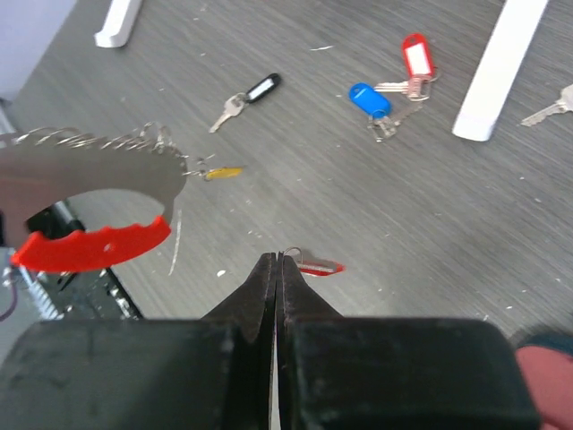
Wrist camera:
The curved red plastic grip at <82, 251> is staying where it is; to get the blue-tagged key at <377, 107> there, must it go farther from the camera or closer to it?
closer
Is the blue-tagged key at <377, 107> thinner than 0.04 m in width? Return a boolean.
true
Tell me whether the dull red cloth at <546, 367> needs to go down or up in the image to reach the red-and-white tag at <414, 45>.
up
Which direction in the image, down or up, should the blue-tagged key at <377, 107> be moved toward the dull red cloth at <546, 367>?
down
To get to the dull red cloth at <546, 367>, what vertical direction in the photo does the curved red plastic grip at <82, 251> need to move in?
down
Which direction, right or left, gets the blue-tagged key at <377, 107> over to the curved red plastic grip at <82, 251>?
left
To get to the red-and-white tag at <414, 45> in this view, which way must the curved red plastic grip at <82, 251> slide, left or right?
right
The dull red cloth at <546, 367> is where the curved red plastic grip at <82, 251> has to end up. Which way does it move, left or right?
right
